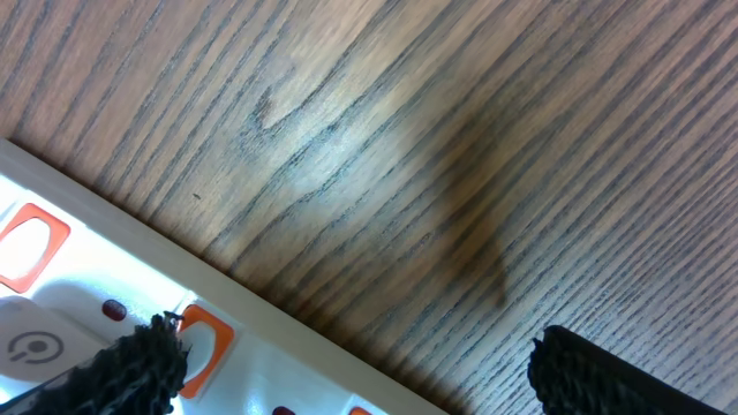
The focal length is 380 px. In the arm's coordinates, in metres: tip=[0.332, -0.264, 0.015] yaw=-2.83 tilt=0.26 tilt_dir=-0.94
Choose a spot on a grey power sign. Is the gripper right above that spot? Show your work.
Grey power sign: at (34, 345)
Going straight down, the gripper lands at: (372, 302)
Error right in the picture ≈ -0.070 m
Error up in the picture ≈ 0.007 m, after correcting for the viewing angle (in raw pixels, the point is below the landing spot)
Picture right, in the arm's axes = (cos(yaw), sin(yaw)) = (cos(-2.83), sin(-2.83)) = (-0.952, -0.307)
Picture up, in the arm's axes = (-sin(yaw), cos(yaw)) = (0.307, -0.952)
Move = error right · picture right + error up · picture up = -0.070 · (-0.952, -0.307) + 0.007 · (0.307, -0.952) = (0.069, 0.015) m
Goal = tip + move = (0.332, -0.264) + (0.069, 0.015) = (0.401, -0.249) m
Length of the move = √(0.069² + 0.015²) = 0.071 m
Lined up (within 0.02 m)? 0.071 ≥ 0.02, so no
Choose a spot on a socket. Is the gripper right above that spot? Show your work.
Socket: at (104, 271)
Going straight down, the gripper lands at: (372, 302)
Error right in the picture ≈ -0.073 m
Error up in the picture ≈ 0.015 m
Picture right, in the arm's axes = (cos(yaw), sin(yaw)) = (cos(-2.83), sin(-2.83)) = (-0.952, -0.307)
Picture up, in the arm's axes = (-sin(yaw), cos(yaw)) = (0.307, -0.952)
Move = error right · picture right + error up · picture up = -0.073 · (-0.952, -0.307) + 0.015 · (0.307, -0.952) = (0.074, 0.008) m
Goal = tip + move = (0.332, -0.264) + (0.074, 0.008) = (0.406, -0.256) m
Length of the move = √(0.074² + 0.008²) = 0.074 m
Lined up (within 0.02 m)? 0.074 ≥ 0.02, so no
